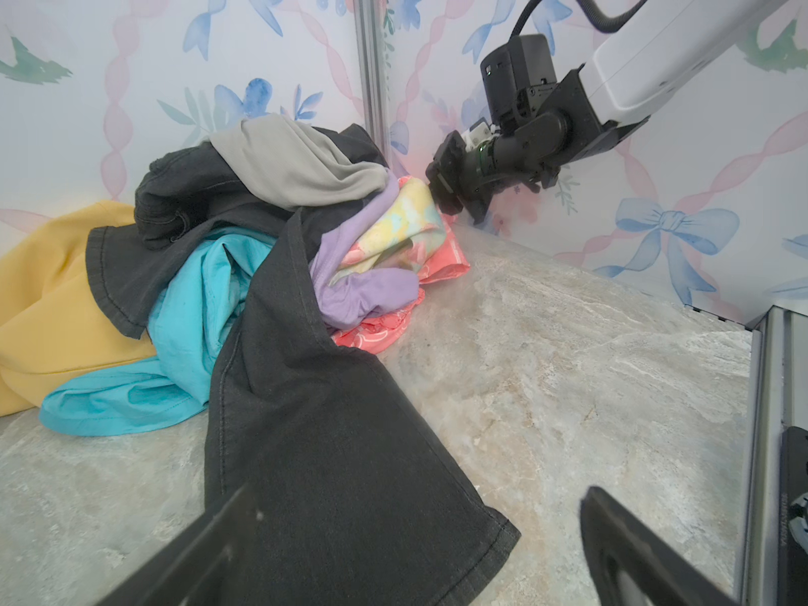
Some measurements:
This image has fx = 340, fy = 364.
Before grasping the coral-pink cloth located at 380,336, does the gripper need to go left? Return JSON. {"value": true}
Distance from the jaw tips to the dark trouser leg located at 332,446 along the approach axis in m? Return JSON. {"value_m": 0.172}
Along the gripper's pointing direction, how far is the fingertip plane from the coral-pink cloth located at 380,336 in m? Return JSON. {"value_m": 0.289}
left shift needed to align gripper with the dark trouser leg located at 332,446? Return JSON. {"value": true}
